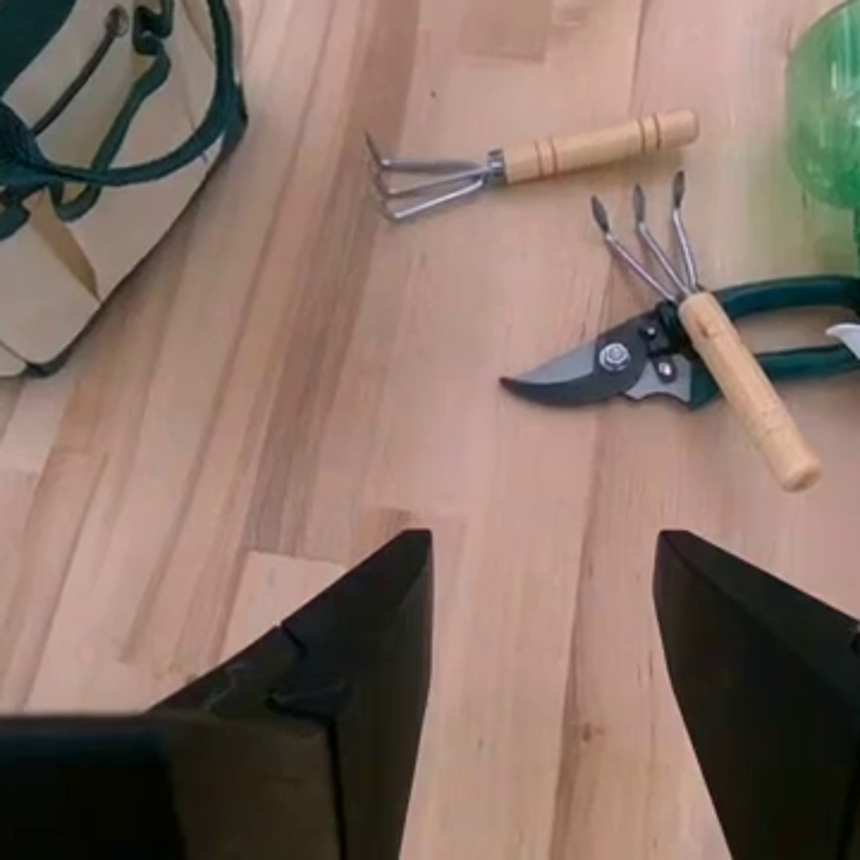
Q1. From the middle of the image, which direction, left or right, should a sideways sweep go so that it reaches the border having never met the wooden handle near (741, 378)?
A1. Left.

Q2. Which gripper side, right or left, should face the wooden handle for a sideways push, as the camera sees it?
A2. Right.

